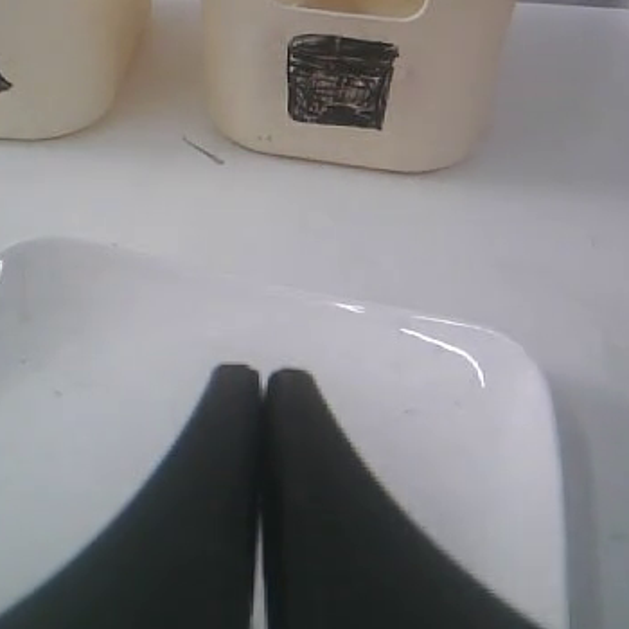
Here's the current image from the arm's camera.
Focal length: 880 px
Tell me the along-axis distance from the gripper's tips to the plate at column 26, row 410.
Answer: 20.2cm
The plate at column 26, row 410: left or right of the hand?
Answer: left
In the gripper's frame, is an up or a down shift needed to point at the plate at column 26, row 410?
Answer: down
